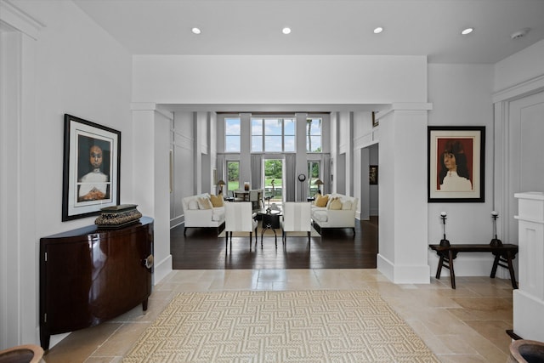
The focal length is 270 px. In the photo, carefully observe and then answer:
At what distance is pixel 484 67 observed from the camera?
12.0 feet

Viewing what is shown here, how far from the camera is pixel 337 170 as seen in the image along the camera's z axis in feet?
34.6

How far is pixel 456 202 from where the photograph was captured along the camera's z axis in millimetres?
3633

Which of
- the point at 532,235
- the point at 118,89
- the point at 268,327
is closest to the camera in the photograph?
the point at 532,235

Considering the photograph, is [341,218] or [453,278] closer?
[453,278]

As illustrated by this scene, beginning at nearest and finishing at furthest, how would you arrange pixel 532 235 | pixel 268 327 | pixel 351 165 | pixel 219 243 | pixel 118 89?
pixel 532 235, pixel 268 327, pixel 118 89, pixel 219 243, pixel 351 165

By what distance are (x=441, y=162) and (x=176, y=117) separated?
22.0 ft

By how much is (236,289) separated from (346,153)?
7719mm

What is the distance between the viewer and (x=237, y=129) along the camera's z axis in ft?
40.6

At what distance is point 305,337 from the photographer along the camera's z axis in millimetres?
2271

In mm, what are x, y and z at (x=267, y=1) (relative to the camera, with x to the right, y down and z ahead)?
(-42, -1619, 2410)

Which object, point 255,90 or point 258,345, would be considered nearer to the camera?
point 258,345

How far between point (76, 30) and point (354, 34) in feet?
8.95

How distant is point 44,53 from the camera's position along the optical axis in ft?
6.81

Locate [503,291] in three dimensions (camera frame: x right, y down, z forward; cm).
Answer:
(277, 131, 321)

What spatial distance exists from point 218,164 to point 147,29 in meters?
9.39

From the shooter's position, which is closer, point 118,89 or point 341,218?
point 118,89

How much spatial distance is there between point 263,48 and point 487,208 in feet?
11.9

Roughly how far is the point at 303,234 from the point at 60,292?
488 cm

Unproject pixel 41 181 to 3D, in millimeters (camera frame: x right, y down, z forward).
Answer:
(-1761, 0, 2047)

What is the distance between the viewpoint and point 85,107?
2.52 meters

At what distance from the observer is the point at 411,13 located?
2.58 metres

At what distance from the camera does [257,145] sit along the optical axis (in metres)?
12.4
